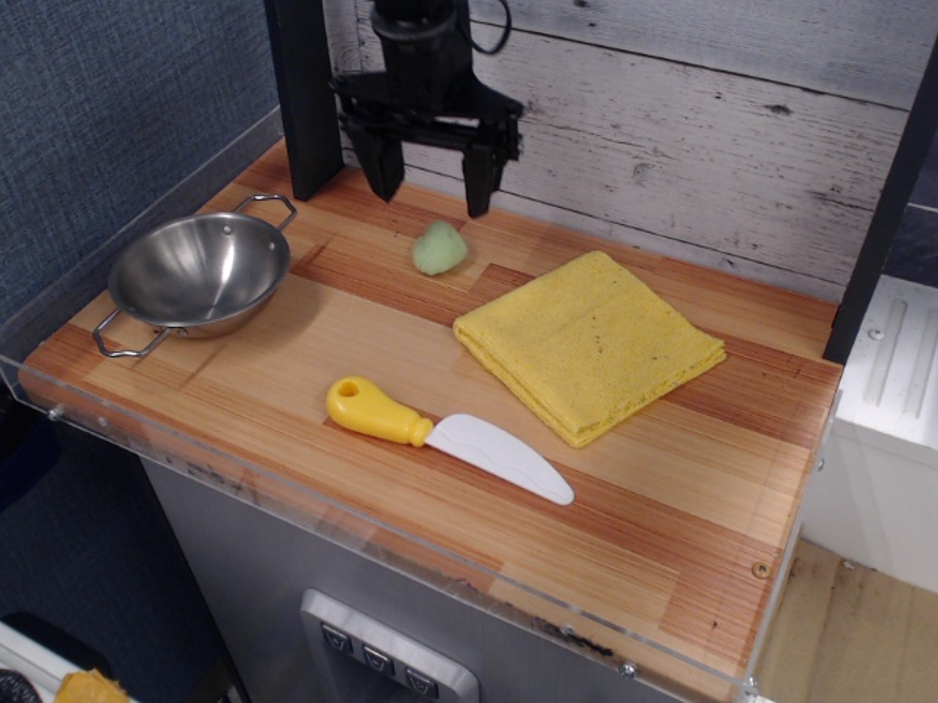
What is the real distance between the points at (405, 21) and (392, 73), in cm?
3.2
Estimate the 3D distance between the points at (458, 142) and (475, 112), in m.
0.024
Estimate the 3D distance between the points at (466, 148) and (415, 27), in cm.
6.8
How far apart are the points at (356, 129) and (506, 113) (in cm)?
8.1
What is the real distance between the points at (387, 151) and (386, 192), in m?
0.024
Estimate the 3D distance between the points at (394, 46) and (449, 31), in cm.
2.6
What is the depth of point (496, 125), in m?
0.446
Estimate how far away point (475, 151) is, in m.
0.445
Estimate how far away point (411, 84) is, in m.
0.429
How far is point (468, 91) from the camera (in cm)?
44.7
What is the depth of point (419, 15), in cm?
39.7
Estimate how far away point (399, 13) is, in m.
0.400
